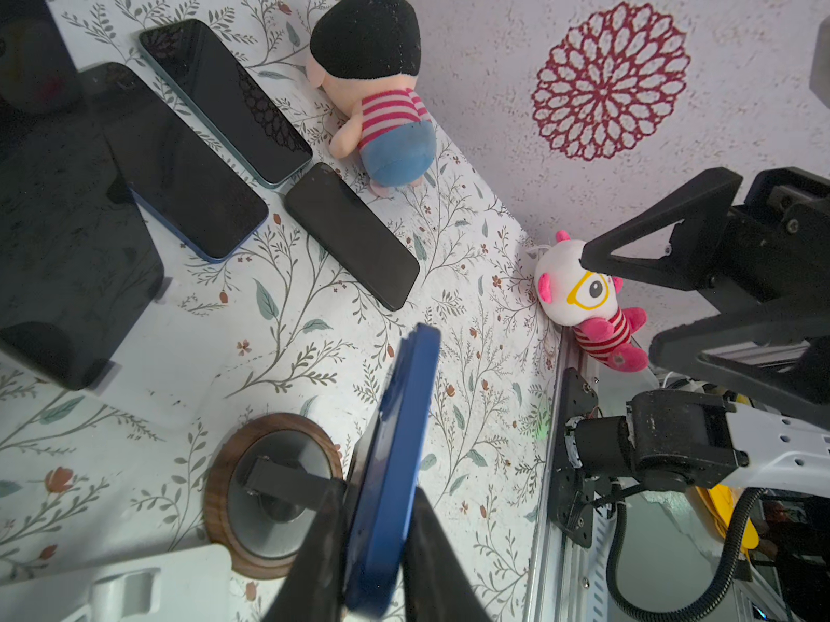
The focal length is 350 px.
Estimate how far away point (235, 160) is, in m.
0.300
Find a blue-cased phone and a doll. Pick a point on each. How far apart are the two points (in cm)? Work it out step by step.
Blue-cased phone: at (384, 474), depth ≈ 8.0 cm
Doll: at (575, 292), depth ≈ 46.0 cm
Offset across the image ≈ 26.6 cm
Depth offset = 46.0 − 8.0 = 38.0 cm
Straight-line distance = √(offset across the image² + depth offset²) = √(26.6² + 38.0²) = 46.4 cm
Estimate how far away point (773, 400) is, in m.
0.144
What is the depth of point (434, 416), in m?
0.336
